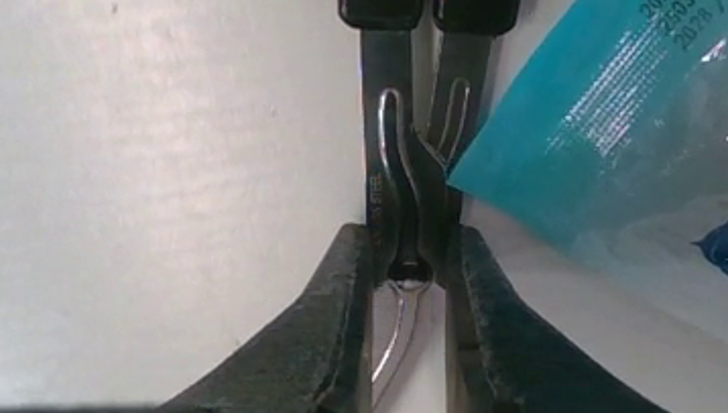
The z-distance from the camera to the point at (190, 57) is 14 centimeters.
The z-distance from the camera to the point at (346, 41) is 14 centimeters.
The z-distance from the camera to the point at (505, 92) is 13 centimeters.
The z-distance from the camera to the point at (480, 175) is 14 centimeters.
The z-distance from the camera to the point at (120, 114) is 15 centimeters.
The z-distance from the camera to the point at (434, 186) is 14 centimeters.
